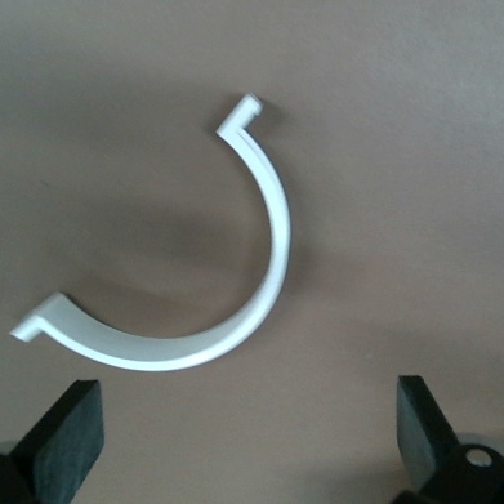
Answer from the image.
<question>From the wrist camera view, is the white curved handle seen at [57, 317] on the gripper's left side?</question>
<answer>Yes</answer>
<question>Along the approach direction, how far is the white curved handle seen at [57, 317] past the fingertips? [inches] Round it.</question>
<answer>5 in.</answer>
